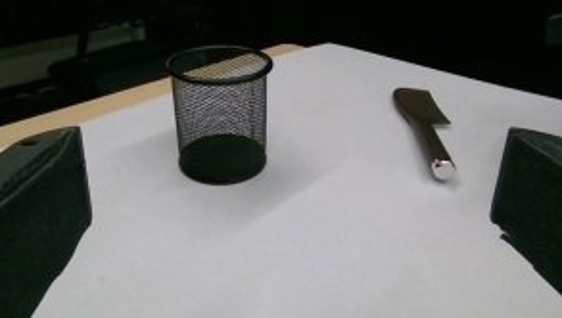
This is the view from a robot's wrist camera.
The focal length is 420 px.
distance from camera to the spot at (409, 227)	327mm
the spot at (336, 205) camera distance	347mm
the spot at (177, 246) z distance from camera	300mm
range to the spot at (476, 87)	574mm
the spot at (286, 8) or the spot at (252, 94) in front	the spot at (252, 94)
